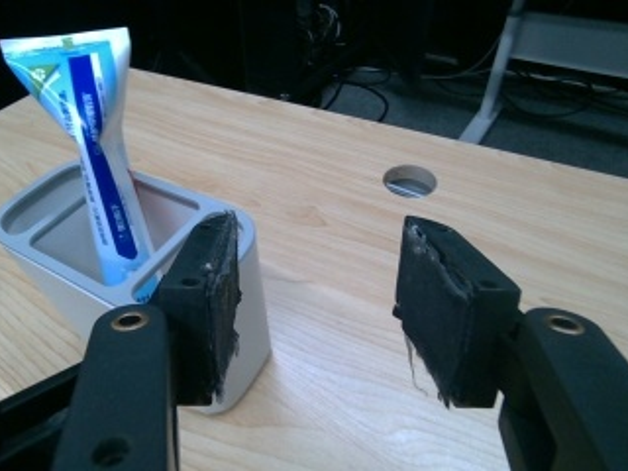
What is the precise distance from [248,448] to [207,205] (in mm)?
144

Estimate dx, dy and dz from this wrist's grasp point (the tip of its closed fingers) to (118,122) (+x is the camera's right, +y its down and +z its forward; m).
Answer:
(-0.103, -0.066, 0.104)

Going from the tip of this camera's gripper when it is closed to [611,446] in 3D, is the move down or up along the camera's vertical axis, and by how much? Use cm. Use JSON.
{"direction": "down", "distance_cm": 1.7}

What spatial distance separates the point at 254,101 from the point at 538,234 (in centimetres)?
35.2

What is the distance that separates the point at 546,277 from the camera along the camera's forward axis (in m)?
0.33

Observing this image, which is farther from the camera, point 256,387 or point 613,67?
point 613,67

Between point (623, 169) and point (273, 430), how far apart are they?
5.106 feet

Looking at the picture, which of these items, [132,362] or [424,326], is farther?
[424,326]

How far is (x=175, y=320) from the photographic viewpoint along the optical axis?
0.07 metres

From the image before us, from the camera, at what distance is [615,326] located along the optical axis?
0.982 feet

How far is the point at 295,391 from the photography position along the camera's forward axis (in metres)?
0.27

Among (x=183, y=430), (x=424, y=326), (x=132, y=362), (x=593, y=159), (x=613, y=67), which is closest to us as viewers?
(x=132, y=362)

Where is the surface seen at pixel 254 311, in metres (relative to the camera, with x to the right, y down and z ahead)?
(-0.034, 0.043, 0.239)

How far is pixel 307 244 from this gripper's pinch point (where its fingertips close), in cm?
24.6

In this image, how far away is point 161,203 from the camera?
250 mm

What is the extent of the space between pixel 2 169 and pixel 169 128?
0.19 metres

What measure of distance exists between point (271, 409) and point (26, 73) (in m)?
0.23

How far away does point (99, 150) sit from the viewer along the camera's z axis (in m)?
0.20

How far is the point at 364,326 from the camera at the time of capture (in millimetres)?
303

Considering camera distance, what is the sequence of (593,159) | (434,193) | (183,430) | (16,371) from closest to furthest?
(183,430), (16,371), (434,193), (593,159)

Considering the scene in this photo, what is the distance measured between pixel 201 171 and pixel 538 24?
1365 millimetres

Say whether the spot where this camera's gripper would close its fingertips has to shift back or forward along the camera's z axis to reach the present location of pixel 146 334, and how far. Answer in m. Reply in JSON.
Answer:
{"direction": "back", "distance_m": 0.050}

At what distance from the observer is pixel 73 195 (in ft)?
0.86

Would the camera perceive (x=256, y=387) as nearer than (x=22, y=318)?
Yes

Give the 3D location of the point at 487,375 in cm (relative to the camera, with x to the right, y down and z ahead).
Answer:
(3.0, 2.5, 7.7)

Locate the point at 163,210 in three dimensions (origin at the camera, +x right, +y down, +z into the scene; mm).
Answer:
(-91, -15, 254)

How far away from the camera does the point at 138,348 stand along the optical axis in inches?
2.35
